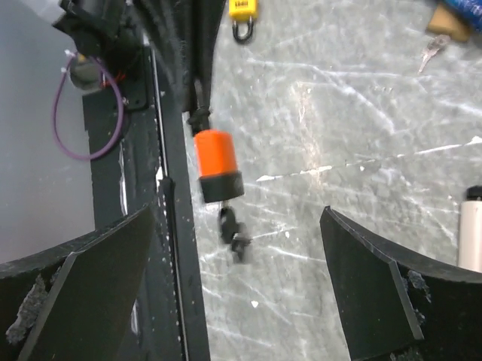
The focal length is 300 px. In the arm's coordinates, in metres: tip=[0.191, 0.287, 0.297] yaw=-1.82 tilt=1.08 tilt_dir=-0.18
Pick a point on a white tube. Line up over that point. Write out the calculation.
White tube: pixel (471, 237)
Spot straight below the gripper: (270, 230)
Error right in the image ≈ 0.254 m
Error up in the image ≈ -0.009 m
Image right, in the arm's axes = (cos(yaw), sin(yaw)) = (cos(-1.82), sin(-1.82)) = (-0.247, -0.969)
Image up, in the arm's axes = (-sin(yaw), cos(yaw)) = (0.969, -0.247)
Move = error right × image right + error up × image up = 0.254 × (-0.247, -0.969) + (-0.009) × (0.969, -0.247) = (-0.071, -0.244) m
Goal = tip + move = (0.191, 0.287) + (-0.071, -0.244) = (0.120, 0.043) m
Distance to move = √((-0.071)² + (-0.244)²) = 0.254 m
Lined up before the move (within 0.02 m)? 0.254 ≥ 0.02, so no
